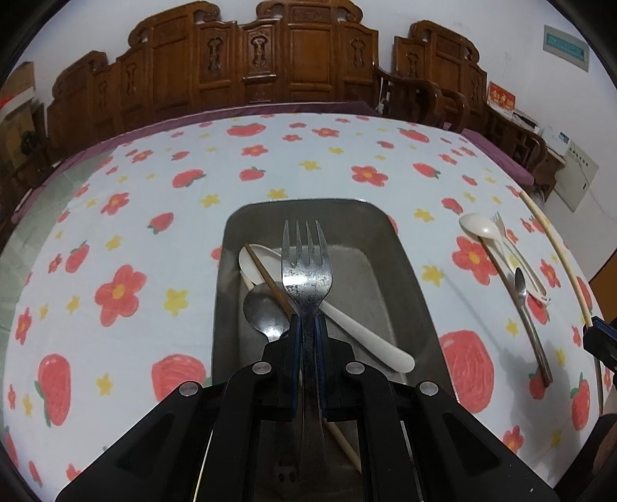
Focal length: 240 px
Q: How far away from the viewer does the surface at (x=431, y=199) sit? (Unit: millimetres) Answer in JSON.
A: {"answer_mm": 291}
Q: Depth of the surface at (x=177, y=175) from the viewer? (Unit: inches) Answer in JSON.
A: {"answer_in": 12.1}
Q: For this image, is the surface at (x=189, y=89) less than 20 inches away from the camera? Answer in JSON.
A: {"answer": false}
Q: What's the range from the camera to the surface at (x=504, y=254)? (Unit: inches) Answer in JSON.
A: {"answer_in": 8.9}
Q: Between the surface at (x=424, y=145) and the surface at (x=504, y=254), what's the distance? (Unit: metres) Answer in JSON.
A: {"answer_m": 0.320}
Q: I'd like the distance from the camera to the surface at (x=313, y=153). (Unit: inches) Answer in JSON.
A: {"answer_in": 13.8}
